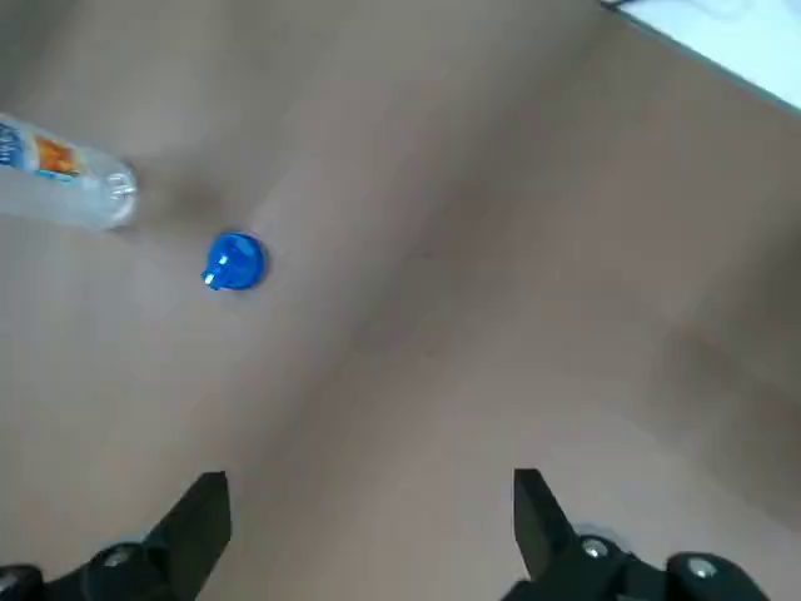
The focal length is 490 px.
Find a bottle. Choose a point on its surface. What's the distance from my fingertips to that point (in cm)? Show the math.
Where the fingertips would meet: pixel (375, 472), depth ≈ 15.6 cm
Bottle: pixel (56, 180), depth ≈ 47.4 cm
Ahead = object depth − fingertip depth = 47.4 − 15.6 = 31.8 cm
Right of the fingertips ≈ -33.2 cm
Down from the fingertips ≈ -17.5 cm
Distance = √(ahead² + right² + down²) = √(31.8² + (-33.2)² + (-17.5)²) = 49.2 cm
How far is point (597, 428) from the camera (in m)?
0.484
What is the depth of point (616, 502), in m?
0.481
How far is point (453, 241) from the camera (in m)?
0.510
